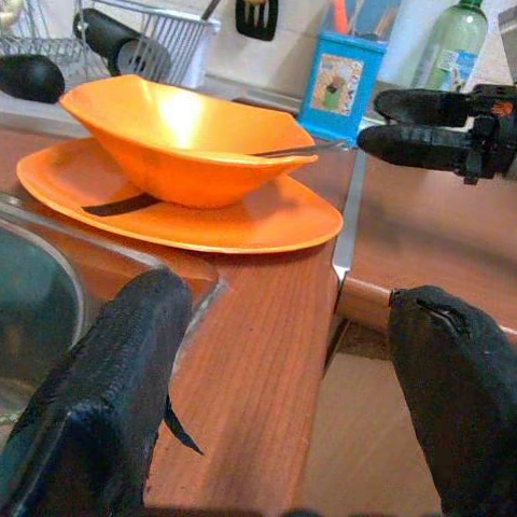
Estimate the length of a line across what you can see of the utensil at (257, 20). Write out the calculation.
Physical size ≈ 7.1 cm
Edge pixels: (236, 20), (276, 20)
Size in the image = 276 − 236 = 40 px
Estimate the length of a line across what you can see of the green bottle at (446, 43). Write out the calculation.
Physical size ≈ 7.6 cm
Edge pixels: (430, 37), (476, 55)
Size in the image = √((476 − 430)² + (55 − 37)²) = 49 px
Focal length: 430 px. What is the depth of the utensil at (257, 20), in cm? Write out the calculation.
Distance from the camera = focal length × physical size / size in the image = 430 × 7.1 / 40 = 76.3 cm
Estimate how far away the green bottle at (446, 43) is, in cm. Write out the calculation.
Distance from the camera = focal length × physical size / size in the image = 430 × 7.6 / 49 = 66.7 cm
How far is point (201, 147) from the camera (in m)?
0.386
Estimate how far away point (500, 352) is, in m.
0.070
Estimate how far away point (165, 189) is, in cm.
29.2
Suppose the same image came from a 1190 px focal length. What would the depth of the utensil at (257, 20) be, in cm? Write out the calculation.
Distance from the camera = focal length × physical size / size in the image = 1190 × 7.1 / 40 = 211.2 cm
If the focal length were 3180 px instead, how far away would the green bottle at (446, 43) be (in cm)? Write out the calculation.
Distance from the camera = focal length × physical size / size in the image = 3180 × 7.6 / 49 = 493.2 cm
